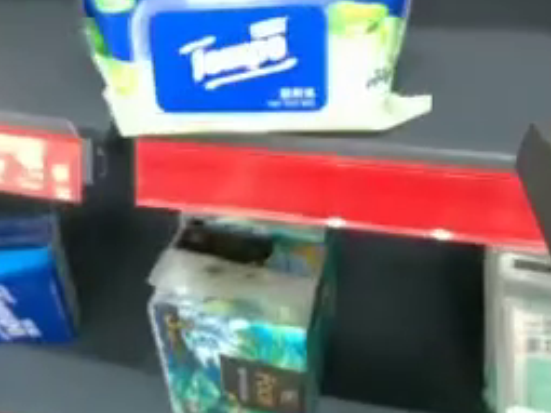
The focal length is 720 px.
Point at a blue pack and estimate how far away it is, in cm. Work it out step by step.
Pixel: (251, 31)
Opposite edges: (89, 46), (404, 25)
Size in the image = sqrt((404 - 89)^2 + (46 - 25)^2) = 316 px
Physical size: about 17.1 cm
Depth = focal length * physical size / size in the image = 720 * 17.1 / 316 = 39.0 cm
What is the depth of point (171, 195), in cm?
41.3
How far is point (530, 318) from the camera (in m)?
0.648
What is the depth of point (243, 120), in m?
0.390
